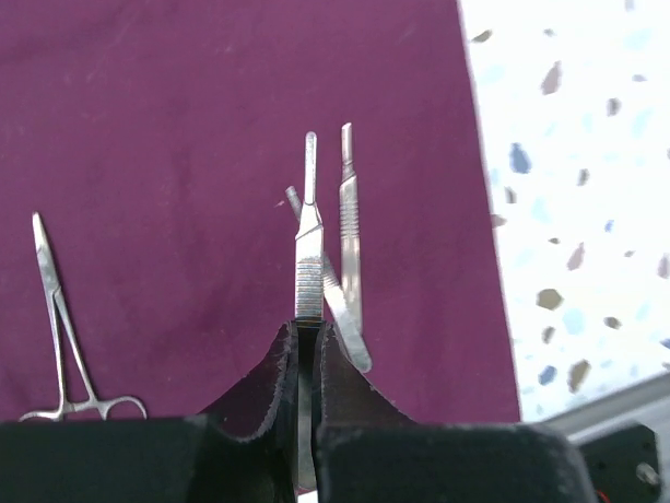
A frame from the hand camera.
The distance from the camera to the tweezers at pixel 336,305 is 26 centimetres.
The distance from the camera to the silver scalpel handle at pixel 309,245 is 14 centimetres.
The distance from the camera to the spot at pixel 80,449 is 3 centimetres.
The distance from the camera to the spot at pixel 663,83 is 28 centimetres.
